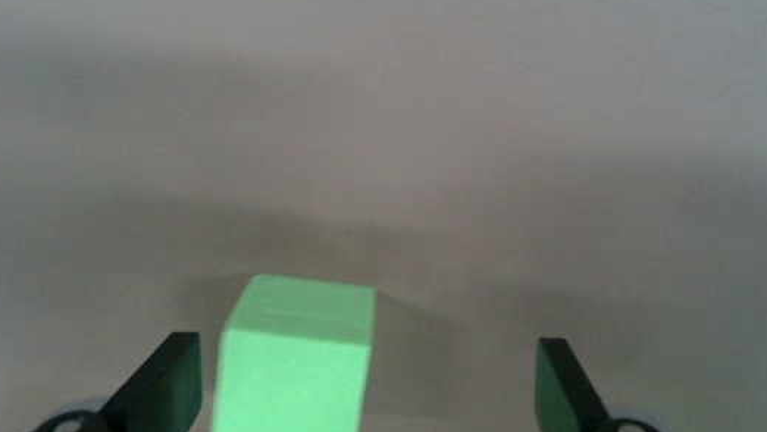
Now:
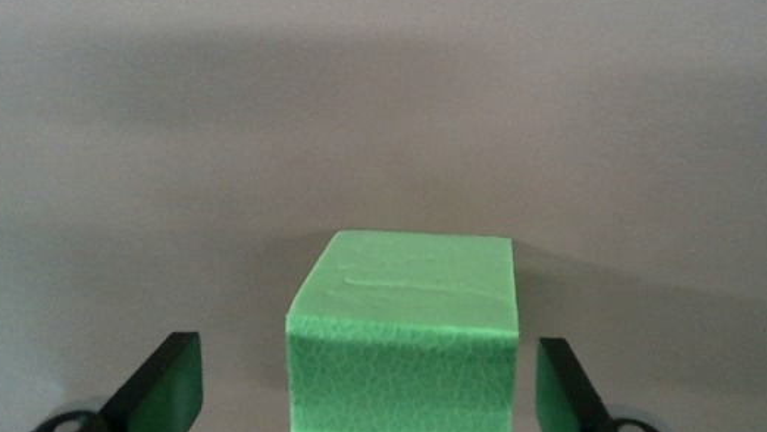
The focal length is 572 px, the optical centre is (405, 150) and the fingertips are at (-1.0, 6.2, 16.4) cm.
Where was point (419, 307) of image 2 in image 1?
[313, 331]
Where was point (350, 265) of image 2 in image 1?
[267, 298]
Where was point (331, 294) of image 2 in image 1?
[255, 318]
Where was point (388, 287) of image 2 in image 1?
[292, 316]
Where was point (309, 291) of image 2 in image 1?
[238, 315]
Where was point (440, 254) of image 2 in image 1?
[325, 296]
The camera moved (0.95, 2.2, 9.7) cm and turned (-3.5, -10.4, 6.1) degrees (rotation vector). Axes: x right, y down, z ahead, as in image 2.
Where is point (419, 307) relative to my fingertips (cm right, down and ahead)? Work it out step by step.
Match in image 1: (313, 331)
Lens distortion: small, but the shift is too small to rely on once the turn is undone
Depth ~ 14.5 cm
Right of the camera = (x - centre x) * depth / focal length = (419 - 405) * 14.5 / 572 = 0.4 cm
Down from the camera = (y - centre y) * depth / focal length = (307 - 150) * 14.5 / 572 = 4.0 cm
Offset = (right, down, depth) - fingertips = (0.4, 4.0, 14.5) - (-1.0, 6.2, 16.4) = (1.4, -2.2, -1.9) cm
Between the fingers? no
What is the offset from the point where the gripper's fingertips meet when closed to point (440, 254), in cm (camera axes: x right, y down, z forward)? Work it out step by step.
Match in image 1: (325, 296)
Lens distortion: small
Without the rotation = (325, 296) rotated by (3.5, 10.4, -6.1) degrees = (443, 260)
Disparity in y = 260 - 254 = 6 px, too small to triangulate
Depth ~ 17.6 cm
Right of the camera = (x - centre x) * depth / focal length = (440 - 405) * 17.6 / 572 = 1.1 cm
Down from the camera = (y - centre y) * depth / focal length = (254 - 150) * 17.6 / 572 = 3.2 cm
Offset = (right, down, depth) - fingertips = (1.1, 3.2, 17.6) - (-1.0, 6.2, 16.4) = (2.1, -3.0, 1.2) cm
Between the fingers? no
